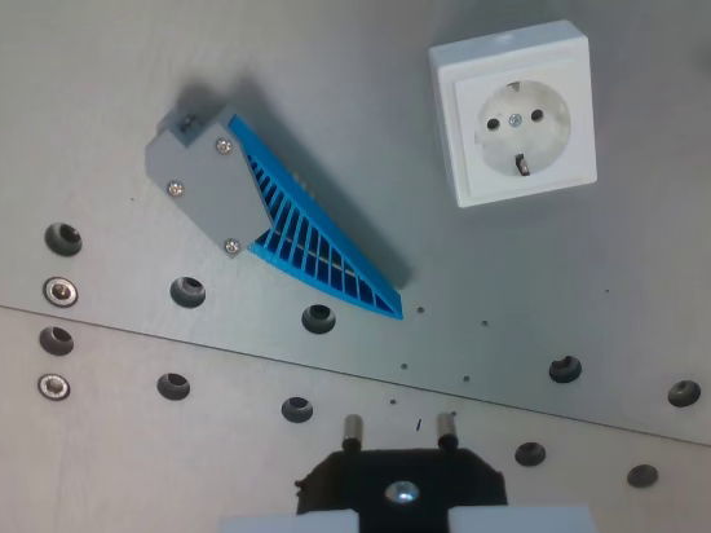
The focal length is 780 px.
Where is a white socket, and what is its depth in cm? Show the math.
Location: (512, 89)
Opposite edges: (503, 34), (533, 193)
Apparent size = sqrt((533 - 503)**2 + (193 - 34)**2) = 162 px
Actual size ~ 7.0 cm
Depth = focal length * actual size / apparent size = 780 * 7.0 / 162 = 33.7 cm
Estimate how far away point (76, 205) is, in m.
0.40
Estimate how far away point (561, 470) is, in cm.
47.3
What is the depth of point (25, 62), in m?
0.36
